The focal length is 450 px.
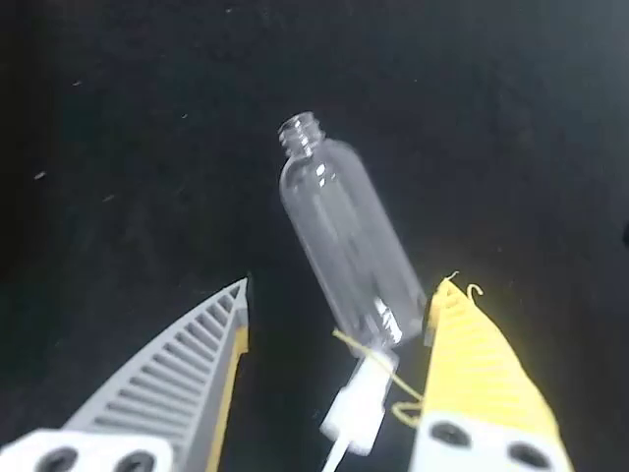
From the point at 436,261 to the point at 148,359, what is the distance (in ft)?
0.677

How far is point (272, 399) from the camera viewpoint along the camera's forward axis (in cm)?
20.3

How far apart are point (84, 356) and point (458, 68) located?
1.024 ft

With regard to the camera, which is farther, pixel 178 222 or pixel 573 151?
pixel 573 151

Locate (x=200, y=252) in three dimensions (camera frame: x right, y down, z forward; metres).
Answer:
(-0.049, 0.011, 0.214)

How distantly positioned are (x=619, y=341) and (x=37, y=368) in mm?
349

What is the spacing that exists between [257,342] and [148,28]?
0.179 metres

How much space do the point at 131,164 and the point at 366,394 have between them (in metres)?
0.160

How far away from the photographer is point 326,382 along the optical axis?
0.216 m

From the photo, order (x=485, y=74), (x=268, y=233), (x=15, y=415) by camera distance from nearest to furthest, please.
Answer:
(x=15, y=415) → (x=268, y=233) → (x=485, y=74)

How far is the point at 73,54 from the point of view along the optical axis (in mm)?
224

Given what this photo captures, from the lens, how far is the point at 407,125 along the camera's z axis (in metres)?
0.298

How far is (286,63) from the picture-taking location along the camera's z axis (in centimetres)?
27.6

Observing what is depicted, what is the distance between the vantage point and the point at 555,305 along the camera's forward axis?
0.968 ft

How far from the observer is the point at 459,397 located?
3.40 inches

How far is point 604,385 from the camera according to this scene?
0.288 metres

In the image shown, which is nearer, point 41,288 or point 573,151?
point 41,288

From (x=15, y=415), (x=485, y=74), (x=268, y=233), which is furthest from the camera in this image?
(x=485, y=74)

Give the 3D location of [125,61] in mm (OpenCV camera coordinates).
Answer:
(-92, -88, 234)

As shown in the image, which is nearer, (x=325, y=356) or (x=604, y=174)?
(x=325, y=356)

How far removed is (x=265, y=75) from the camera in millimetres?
266

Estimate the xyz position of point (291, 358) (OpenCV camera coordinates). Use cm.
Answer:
(-0.5, 6.1, 21.3)

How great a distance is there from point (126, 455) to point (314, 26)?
286 mm
